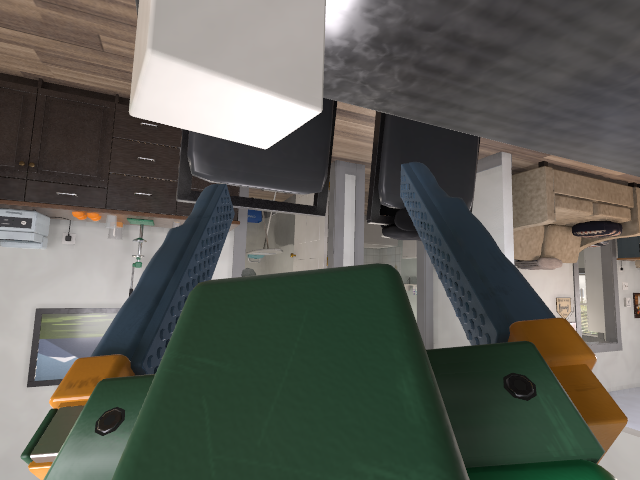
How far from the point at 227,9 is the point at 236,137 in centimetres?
10.6

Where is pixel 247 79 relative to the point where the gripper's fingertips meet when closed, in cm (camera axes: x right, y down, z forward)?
(-4.5, -8.0, 6.1)

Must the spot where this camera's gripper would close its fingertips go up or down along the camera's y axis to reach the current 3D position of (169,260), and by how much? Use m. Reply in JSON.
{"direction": "down", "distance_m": 0.031}

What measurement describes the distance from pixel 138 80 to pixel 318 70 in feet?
0.405

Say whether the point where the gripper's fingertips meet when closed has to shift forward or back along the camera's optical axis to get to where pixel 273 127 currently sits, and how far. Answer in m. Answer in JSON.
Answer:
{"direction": "forward", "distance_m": 0.122}

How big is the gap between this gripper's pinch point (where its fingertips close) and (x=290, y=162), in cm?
81.1

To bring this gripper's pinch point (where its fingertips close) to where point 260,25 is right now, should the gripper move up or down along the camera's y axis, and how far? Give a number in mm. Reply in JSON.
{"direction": "up", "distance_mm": 121}

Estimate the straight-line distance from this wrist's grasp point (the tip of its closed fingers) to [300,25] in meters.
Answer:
0.159

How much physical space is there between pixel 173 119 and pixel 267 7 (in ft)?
0.362

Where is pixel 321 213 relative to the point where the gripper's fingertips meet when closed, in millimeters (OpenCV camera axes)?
(7, -54, 864)

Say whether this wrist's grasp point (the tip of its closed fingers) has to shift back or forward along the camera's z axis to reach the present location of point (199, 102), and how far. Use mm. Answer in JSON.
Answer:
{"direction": "forward", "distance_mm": 84}

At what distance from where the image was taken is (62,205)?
2.200 m

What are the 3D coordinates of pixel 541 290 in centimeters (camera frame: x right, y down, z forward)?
(298.4, 68.0, 471.1)

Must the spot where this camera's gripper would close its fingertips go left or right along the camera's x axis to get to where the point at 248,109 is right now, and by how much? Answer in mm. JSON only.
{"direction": "left", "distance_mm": 51}

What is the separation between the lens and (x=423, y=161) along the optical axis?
1.148 m

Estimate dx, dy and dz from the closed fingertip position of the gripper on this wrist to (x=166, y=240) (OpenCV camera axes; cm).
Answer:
(-5.3, 2.4, -4.1)

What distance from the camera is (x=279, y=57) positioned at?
0.242 metres

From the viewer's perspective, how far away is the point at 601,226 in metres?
3.929

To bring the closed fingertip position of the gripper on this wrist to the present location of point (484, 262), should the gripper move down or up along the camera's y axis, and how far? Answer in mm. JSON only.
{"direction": "down", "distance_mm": 30}

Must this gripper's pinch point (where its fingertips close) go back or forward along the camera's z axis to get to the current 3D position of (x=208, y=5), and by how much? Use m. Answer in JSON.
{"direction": "forward", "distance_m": 0.050}
